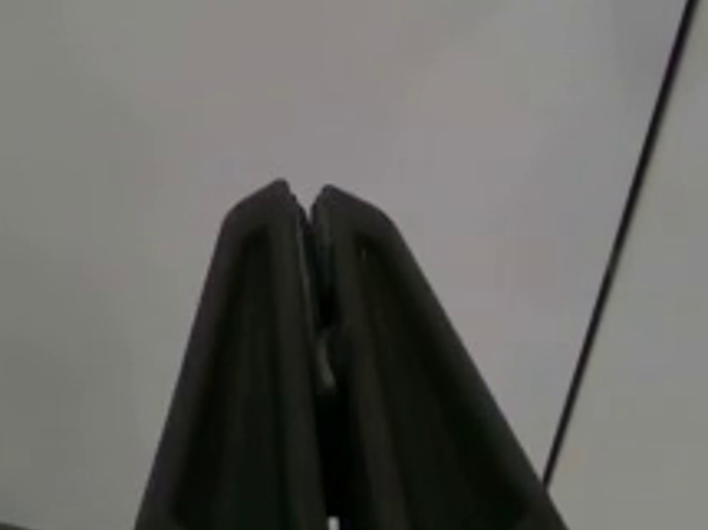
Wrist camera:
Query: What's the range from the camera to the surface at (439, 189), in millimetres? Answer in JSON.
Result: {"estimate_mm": 430}
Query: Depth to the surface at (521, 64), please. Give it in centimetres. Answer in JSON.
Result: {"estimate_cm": 38.6}
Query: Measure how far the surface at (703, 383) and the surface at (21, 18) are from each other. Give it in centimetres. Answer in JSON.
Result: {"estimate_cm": 31.9}
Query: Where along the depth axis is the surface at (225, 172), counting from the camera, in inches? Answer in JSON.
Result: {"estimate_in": 17.7}
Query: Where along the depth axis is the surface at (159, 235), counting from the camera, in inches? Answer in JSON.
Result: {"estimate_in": 18.9}
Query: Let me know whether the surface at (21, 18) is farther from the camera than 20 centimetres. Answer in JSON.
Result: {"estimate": true}
